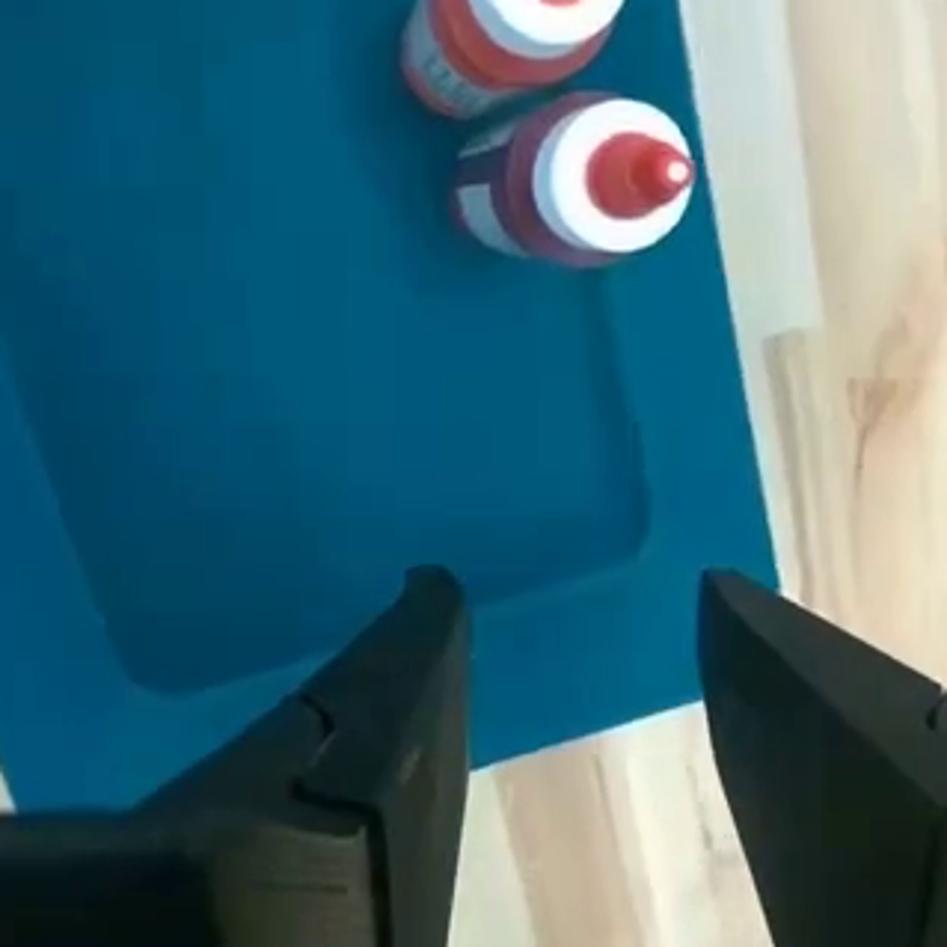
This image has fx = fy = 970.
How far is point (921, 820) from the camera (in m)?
0.06
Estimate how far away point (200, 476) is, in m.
0.28
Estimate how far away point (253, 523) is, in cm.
28.1
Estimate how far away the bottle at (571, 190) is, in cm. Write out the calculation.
Real span ≈ 3.4 cm
Edge pixels: (557, 264), (592, 92)
Apparent span = √((592 − 557)² + (264 − 92)²) = 176 px
Depth = focal length × real span ÷ apparent span = 970 × 3.4 ÷ 176 = 18.7 cm
